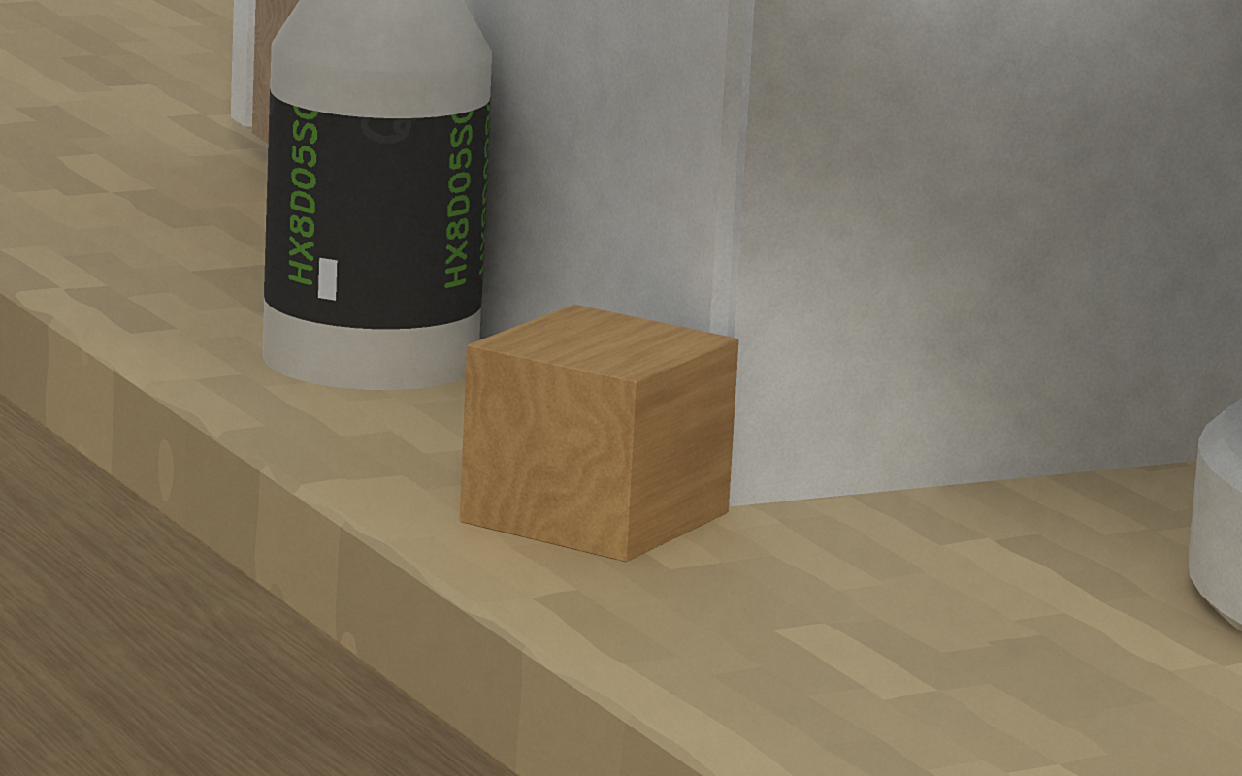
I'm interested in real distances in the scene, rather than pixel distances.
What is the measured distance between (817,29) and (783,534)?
0.359 ft

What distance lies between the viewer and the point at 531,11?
3.434 feet

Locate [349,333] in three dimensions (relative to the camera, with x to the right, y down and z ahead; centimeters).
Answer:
(-6.4, -1.3, 105.3)

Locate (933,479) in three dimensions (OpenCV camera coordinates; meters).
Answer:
(0.070, 0.021, 1.005)

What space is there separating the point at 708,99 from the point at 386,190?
10.8cm

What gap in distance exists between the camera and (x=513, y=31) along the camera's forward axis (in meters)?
1.06

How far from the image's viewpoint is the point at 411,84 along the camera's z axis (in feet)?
3.40

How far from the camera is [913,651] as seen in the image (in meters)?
0.90

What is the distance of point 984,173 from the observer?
988 millimetres

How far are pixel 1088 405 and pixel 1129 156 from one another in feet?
0.19

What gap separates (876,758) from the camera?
33.11 inches

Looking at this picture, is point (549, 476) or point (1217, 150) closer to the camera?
point (549, 476)

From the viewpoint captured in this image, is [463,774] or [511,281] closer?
[511,281]

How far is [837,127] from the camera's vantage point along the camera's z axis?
969 millimetres

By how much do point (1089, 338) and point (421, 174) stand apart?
0.16 meters

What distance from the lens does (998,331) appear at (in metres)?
1.00

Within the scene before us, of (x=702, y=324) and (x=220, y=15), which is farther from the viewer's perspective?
(x=220, y=15)
